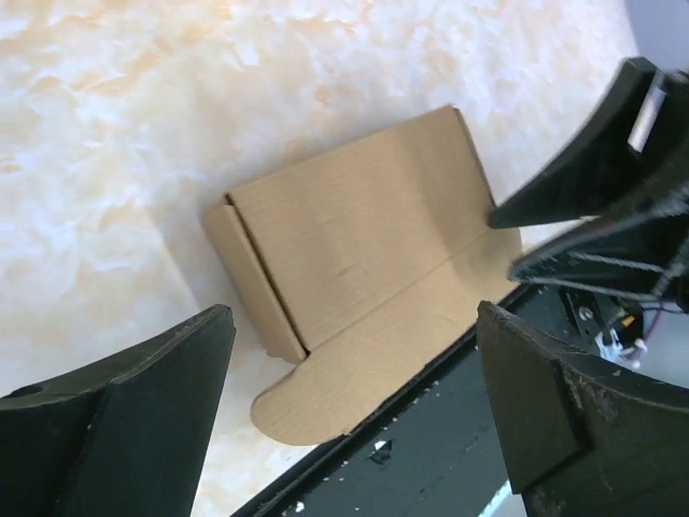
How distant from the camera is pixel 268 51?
0.892 ft

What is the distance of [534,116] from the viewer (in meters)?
0.425

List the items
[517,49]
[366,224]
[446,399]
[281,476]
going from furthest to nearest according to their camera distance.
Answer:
[517,49]
[446,399]
[281,476]
[366,224]

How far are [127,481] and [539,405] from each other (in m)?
0.089

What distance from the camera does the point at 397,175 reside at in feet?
0.831

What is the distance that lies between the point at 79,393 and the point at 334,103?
26.3cm

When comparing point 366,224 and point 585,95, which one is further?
point 585,95

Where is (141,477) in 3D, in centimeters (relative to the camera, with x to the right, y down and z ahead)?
(-4.3, 4.5, 8.6)

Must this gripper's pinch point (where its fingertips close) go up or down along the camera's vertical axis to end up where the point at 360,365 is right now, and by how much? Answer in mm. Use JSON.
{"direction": "down", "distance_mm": 39}

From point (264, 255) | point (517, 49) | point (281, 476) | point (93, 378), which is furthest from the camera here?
point (517, 49)

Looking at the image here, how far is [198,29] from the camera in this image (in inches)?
9.76

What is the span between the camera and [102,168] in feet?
0.711

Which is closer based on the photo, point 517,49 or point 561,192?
point 561,192

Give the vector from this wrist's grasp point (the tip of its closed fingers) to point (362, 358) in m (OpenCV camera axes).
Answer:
(0.006, 0.035, 0.080)

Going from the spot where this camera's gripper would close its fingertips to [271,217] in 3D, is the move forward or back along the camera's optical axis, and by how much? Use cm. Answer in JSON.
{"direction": "forward", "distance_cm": 5.8}

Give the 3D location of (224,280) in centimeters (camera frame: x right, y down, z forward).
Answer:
(-7.4, 1.3, 24.7)

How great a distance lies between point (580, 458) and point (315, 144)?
0.246 metres

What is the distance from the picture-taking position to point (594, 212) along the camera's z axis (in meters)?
0.280

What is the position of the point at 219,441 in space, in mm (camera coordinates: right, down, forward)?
(-75, 104, 239)

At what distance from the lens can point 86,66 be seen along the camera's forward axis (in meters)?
0.216

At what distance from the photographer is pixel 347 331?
225 mm

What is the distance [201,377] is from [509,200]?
0.229 meters

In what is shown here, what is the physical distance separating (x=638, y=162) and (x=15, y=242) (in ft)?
1.104

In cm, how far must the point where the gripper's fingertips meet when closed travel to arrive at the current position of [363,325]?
8.4

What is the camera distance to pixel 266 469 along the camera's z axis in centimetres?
25.3

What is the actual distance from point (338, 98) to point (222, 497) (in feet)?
0.869

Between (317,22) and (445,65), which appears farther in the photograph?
(445,65)
